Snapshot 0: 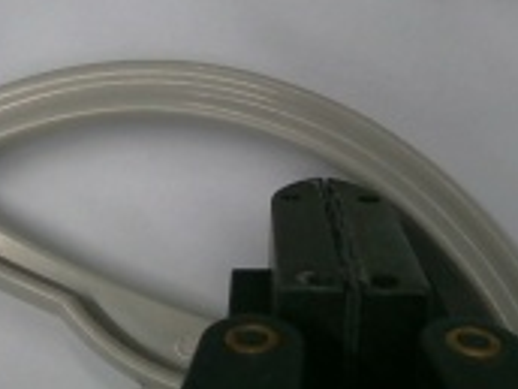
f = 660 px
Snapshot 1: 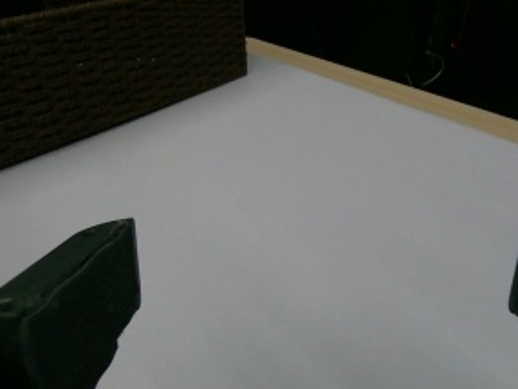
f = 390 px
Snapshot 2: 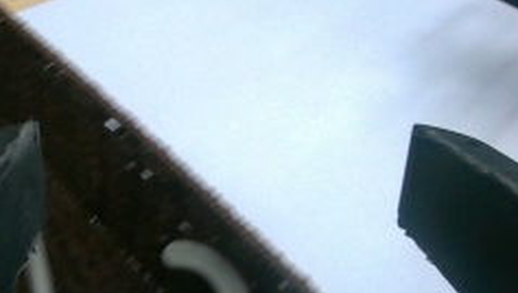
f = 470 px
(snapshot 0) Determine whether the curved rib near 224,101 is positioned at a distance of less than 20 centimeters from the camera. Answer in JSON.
{"answer": true}
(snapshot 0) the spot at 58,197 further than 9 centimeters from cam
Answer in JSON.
{"answer": true}
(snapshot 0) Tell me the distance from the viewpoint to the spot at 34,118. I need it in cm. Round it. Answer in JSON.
{"answer_cm": 12}
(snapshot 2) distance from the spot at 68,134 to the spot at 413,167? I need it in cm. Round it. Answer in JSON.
{"answer_cm": 21}
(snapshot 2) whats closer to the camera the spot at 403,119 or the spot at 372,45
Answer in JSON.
{"answer": "spot at 403,119"}
